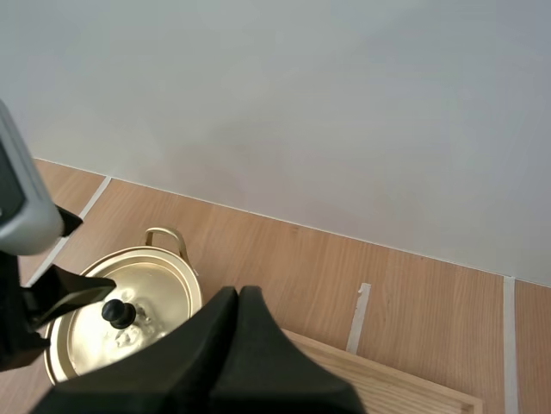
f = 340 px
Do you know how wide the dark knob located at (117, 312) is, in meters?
roughly 0.033 m

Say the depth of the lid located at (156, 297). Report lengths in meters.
roughly 0.368 m

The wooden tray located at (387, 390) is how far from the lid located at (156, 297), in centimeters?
roughly 26.8 cm

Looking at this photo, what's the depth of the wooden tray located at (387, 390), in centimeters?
roughly 34.9 cm

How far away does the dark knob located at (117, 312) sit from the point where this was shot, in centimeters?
roughly 33.2 cm

